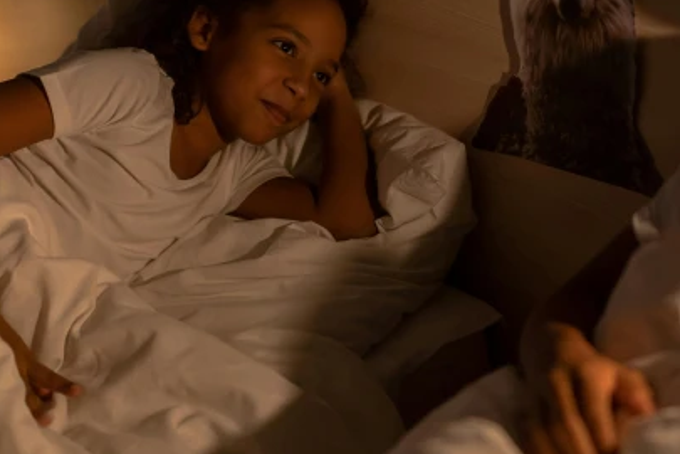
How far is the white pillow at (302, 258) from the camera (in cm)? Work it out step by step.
Edges: (216, 333), (436, 128)
True span ≈ 33.7 cm
Span in pixels = sqrt((436 - 216)^2 + (333 - 128)^2) = 301 px
Focal length ≈ 1200 px
Distance from the camera = focal length * true span / span in pixels = 1200 * 33.7 / 301 = 134.4 cm
